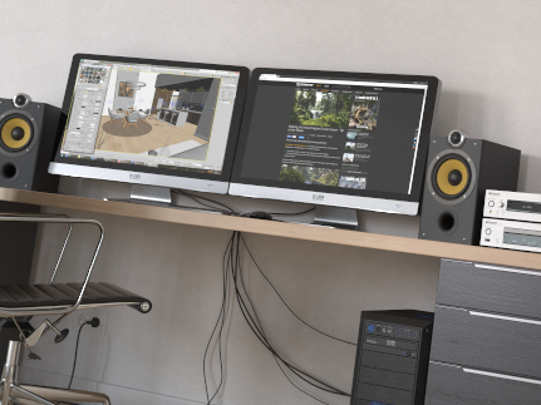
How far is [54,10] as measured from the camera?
14.6 ft

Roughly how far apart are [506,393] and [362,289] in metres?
0.91

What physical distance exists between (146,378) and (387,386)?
1.26 m

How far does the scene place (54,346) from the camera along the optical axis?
431cm

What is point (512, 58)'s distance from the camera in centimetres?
363

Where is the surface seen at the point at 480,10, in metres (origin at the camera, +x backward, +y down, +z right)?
(-3.69, -0.65, 0.71)

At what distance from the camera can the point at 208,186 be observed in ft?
12.8

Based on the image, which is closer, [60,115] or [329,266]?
[329,266]

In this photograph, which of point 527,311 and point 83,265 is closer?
point 527,311

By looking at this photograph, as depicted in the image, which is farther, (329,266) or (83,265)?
(83,265)

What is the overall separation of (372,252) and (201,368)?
29.8 inches

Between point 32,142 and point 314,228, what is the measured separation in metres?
1.35

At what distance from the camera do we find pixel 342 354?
12.5 ft

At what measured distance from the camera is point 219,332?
4.02 metres

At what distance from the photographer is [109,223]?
425cm

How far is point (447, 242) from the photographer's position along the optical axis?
10.1 feet

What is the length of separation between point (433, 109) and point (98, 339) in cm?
156

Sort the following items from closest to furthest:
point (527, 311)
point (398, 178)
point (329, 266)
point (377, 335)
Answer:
point (527, 311), point (377, 335), point (398, 178), point (329, 266)

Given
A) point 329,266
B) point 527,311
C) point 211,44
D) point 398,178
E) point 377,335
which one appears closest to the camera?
point 527,311

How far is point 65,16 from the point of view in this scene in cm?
443

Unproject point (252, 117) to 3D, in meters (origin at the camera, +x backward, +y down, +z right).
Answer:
(-3.90, -0.30, -0.06)

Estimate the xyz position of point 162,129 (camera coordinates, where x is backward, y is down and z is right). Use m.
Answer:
(-4.01, -0.26, -0.38)

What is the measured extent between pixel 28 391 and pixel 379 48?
160 cm
